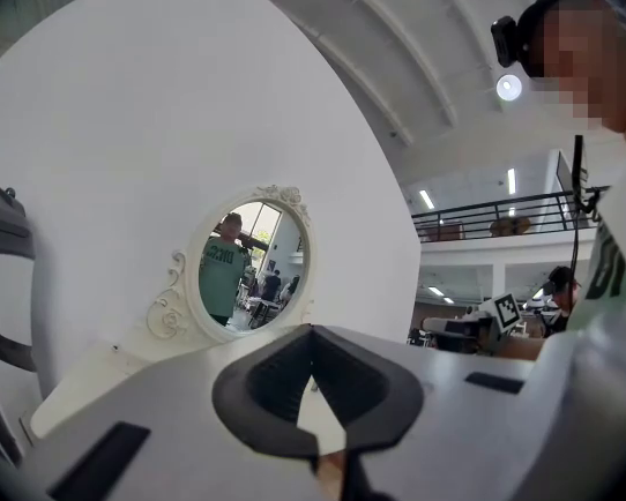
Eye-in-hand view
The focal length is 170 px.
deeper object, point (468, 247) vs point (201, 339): point (468, 247)
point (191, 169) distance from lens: 50 cm
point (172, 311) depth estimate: 47 cm
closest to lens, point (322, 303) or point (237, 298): point (237, 298)
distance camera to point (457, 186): 430 cm
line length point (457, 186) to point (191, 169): 645 cm
